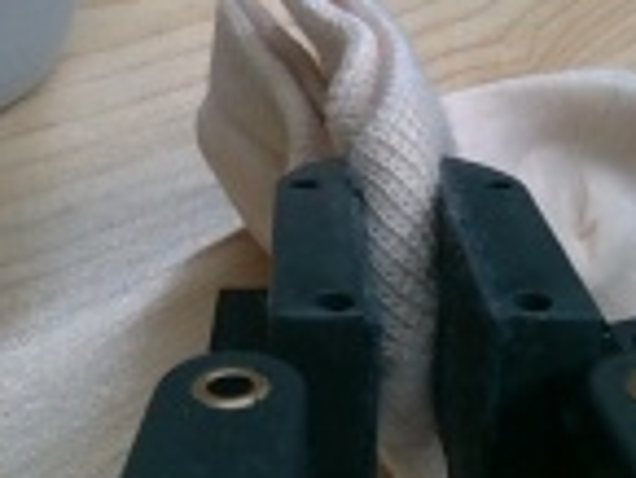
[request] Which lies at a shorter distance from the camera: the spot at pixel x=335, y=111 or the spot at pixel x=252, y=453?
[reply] The spot at pixel x=252, y=453.
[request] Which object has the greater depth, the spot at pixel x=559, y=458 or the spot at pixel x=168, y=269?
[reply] The spot at pixel x=168, y=269.
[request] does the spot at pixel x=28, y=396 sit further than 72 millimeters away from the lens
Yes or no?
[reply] Yes.
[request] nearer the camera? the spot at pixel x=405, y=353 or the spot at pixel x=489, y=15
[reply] The spot at pixel x=405, y=353.
